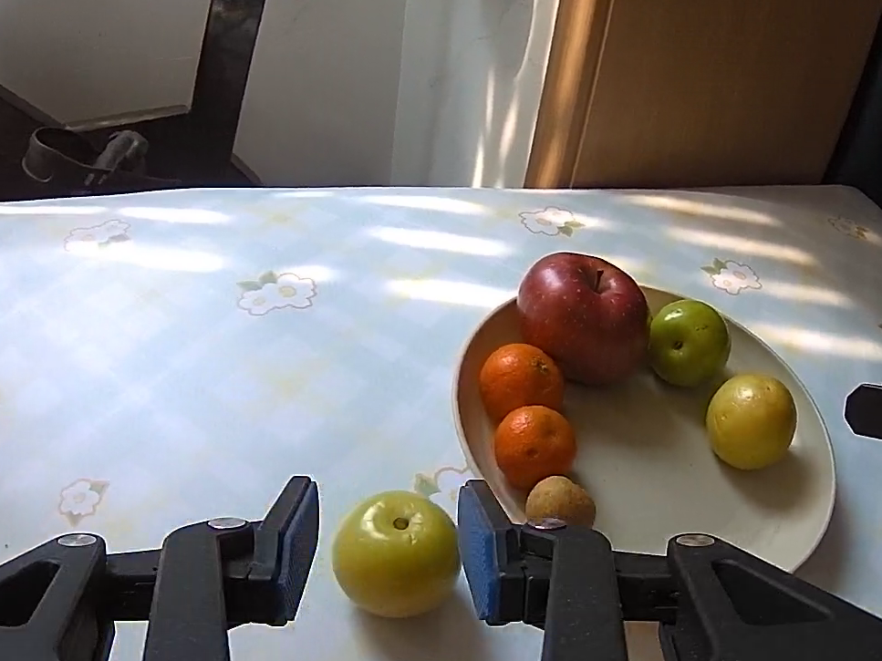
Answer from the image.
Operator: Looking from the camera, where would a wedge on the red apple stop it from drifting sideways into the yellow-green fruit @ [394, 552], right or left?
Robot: left
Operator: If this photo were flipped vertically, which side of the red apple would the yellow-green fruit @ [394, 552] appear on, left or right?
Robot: left
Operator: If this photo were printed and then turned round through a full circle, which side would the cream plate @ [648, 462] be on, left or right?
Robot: right
